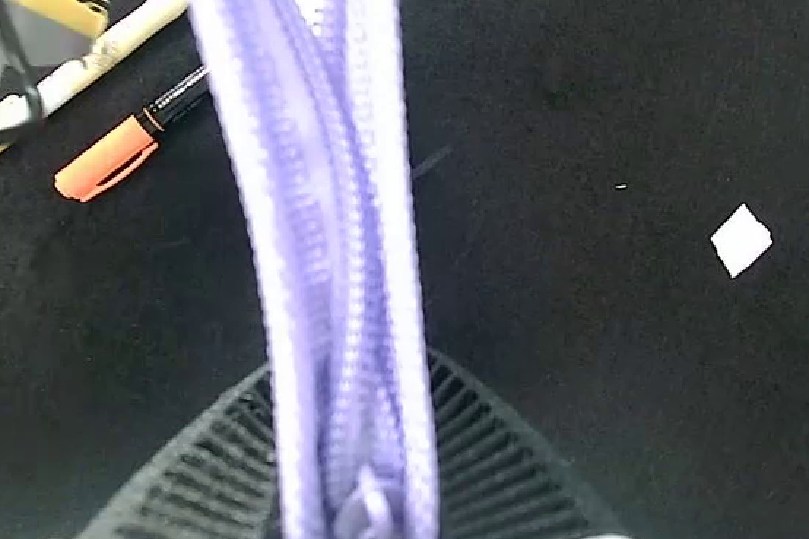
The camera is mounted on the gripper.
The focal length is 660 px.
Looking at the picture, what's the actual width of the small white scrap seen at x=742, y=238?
Approx. 0.9 inches
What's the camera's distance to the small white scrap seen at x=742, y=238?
Approx. 10.8 inches
